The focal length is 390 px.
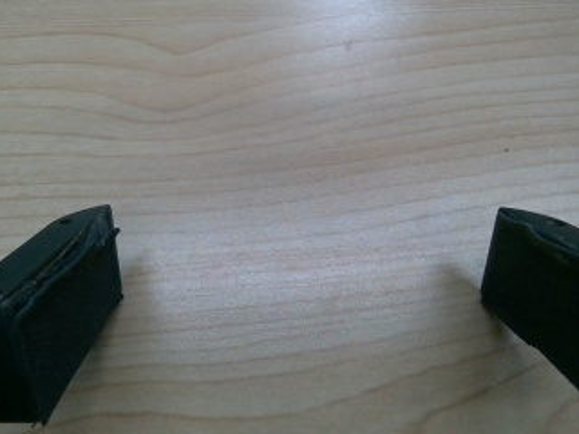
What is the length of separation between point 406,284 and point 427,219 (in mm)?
20

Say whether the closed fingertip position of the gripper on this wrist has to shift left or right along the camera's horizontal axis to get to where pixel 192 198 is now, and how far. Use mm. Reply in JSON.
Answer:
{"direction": "left", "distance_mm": 28}

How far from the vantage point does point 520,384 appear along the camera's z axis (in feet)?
0.303

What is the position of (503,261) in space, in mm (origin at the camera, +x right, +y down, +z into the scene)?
(44, 9, 83)

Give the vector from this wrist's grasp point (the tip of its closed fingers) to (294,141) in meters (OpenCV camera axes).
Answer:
(0.000, -0.030, 0.003)

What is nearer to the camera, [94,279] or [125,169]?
[94,279]

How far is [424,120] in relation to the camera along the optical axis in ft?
0.402

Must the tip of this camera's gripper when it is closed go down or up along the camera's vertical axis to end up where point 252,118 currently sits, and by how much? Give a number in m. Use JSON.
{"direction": "up", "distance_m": 0.038}

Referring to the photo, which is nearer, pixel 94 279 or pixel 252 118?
pixel 94 279

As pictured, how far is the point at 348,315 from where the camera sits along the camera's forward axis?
0.317 feet

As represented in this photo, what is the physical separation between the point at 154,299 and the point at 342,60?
3.76 inches

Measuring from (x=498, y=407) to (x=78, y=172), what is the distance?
0.122m

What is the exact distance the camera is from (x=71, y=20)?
0.134 metres

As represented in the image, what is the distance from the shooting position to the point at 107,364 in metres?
0.088

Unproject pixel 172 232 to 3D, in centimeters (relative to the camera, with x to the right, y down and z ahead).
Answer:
(-3.1, 0.4, 10.3)

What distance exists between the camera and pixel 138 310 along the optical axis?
94mm

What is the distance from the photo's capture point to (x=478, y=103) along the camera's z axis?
0.126 meters

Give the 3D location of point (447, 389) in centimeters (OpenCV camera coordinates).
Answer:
(3.6, 3.9, 9.1)

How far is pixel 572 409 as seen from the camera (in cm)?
8.9

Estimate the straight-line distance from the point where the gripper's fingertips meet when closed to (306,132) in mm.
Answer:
33

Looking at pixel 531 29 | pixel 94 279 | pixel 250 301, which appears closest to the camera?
pixel 94 279

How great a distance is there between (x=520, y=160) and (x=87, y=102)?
0.132 m

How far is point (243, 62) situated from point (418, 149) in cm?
6.3

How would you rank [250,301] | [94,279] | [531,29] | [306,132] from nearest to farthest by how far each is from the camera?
[94,279], [250,301], [306,132], [531,29]

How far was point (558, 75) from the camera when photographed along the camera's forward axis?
13.3 cm

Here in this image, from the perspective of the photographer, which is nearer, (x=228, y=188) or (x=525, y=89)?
(x=228, y=188)
